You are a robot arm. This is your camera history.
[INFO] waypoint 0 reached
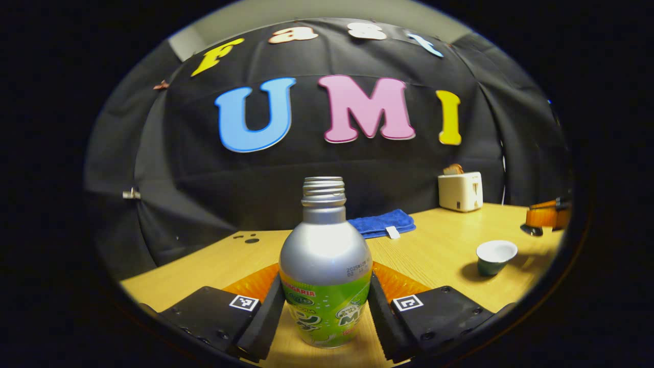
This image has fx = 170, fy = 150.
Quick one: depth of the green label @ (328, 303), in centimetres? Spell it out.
Seven centimetres
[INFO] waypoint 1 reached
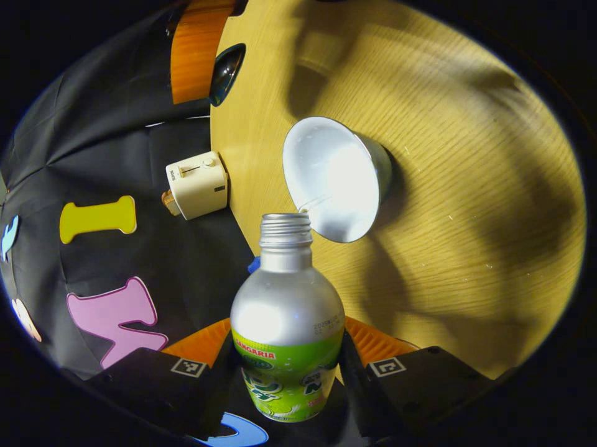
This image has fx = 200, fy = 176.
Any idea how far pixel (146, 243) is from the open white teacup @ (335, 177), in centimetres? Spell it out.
Fifty-four centimetres
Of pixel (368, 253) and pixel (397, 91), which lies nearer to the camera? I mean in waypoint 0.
Pixel (368, 253)
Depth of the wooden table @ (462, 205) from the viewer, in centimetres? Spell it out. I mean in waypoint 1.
Eight centimetres
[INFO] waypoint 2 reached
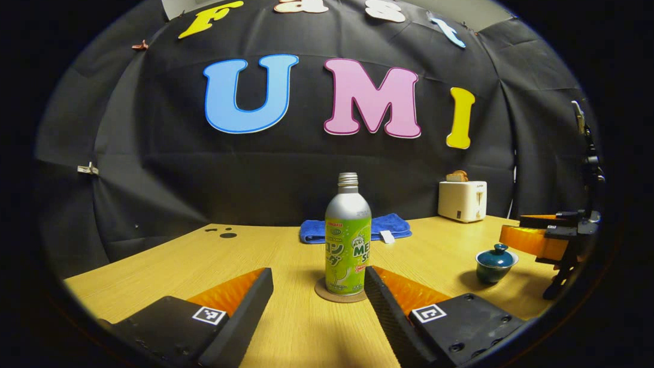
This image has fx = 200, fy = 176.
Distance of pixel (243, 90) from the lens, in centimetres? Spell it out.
Forty-nine centimetres
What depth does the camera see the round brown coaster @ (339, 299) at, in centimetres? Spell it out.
Twenty-one centimetres
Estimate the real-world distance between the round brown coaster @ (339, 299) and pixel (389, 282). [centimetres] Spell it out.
Fourteen centimetres
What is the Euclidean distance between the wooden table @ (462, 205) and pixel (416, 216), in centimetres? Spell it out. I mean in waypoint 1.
Four centimetres
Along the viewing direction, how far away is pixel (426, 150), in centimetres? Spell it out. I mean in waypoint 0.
Fifty-six centimetres
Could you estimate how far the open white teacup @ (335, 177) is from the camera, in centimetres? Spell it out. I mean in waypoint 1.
Thirteen centimetres
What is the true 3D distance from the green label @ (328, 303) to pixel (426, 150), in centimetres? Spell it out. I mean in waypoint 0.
Sixty-seven centimetres
